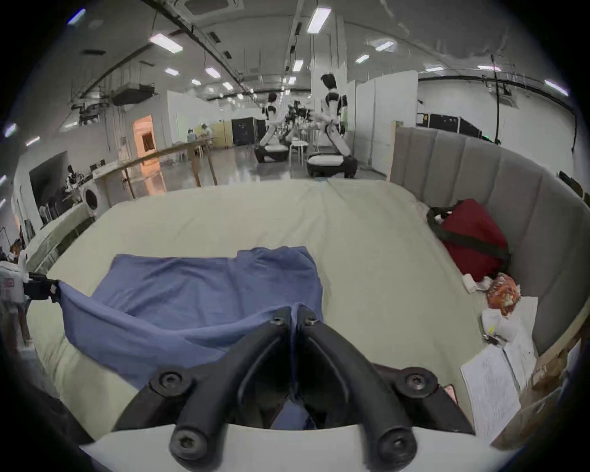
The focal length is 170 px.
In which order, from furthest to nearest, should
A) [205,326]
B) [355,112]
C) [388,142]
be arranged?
[355,112], [388,142], [205,326]

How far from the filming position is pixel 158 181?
351.2cm

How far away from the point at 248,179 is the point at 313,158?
105.4 centimetres

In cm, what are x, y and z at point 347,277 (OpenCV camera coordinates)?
(10.8, 8.4, 34.5)

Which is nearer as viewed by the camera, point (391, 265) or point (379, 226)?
point (391, 265)

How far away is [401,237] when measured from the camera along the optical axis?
0.451 m

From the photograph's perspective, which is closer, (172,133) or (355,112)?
(355,112)

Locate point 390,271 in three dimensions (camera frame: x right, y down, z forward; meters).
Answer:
(0.213, 0.079, 0.348)

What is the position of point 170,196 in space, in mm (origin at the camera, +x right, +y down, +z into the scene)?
(-716, -227, 820)

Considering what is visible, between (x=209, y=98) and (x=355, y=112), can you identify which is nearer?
(x=355, y=112)

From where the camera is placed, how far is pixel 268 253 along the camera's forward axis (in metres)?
0.333

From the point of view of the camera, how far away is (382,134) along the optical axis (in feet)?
7.572

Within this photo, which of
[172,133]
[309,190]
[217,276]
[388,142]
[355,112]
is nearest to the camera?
[217,276]

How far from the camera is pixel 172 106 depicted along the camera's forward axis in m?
4.211

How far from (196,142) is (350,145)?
3.243m

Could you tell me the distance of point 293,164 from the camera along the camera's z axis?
321.0 cm

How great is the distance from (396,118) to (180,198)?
281.4 cm

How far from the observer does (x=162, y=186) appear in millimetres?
3035

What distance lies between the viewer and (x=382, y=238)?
44.9cm

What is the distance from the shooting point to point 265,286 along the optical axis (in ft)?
0.960

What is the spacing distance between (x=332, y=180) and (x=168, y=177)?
189.19 inches

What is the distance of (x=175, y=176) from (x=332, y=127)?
156.57 inches

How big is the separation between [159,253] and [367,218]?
658mm
